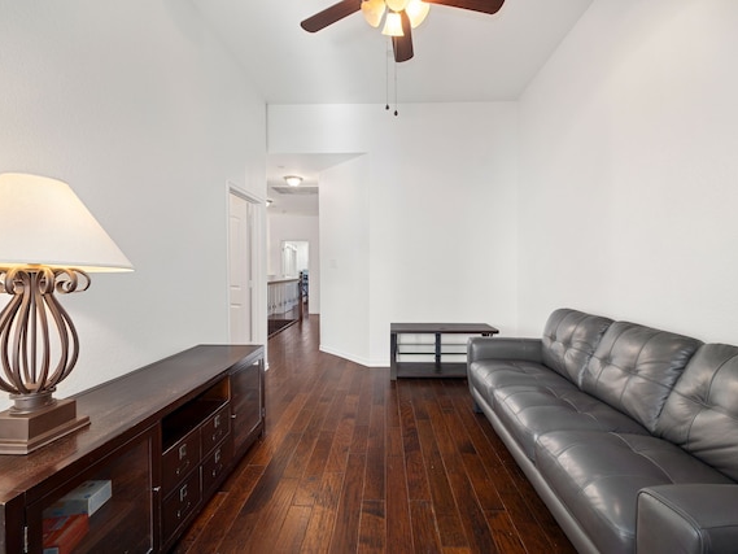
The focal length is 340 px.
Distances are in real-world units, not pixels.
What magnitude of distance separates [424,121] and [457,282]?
2053 millimetres

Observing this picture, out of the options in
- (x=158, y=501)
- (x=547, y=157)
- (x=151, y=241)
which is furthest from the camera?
(x=547, y=157)

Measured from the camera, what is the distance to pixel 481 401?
2.58 meters

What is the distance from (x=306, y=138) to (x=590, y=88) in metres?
3.04

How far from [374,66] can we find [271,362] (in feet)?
12.2

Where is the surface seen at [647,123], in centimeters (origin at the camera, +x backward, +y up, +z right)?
(-203, 95, 174)

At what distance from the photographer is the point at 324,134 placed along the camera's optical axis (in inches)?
168

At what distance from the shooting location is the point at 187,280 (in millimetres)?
2560

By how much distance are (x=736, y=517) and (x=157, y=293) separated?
2710mm

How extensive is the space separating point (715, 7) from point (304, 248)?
14.9 metres

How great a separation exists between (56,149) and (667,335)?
3100 millimetres

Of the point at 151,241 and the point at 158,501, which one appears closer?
the point at 158,501

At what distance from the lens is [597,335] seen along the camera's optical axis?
223 centimetres

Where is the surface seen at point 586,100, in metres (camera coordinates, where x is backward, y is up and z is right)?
(-2.69, 1.44, 1.79)

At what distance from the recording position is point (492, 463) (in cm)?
216

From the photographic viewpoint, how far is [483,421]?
2796mm

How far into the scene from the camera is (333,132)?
426 centimetres

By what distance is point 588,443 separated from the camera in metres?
1.42

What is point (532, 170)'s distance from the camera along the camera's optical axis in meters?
3.73

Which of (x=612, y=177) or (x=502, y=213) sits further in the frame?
(x=502, y=213)

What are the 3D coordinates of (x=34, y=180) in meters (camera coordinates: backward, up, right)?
(-1.12, 0.31, -1.07)

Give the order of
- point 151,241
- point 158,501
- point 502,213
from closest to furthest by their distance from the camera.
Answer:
point 158,501 → point 151,241 → point 502,213

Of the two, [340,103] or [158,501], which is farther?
[340,103]
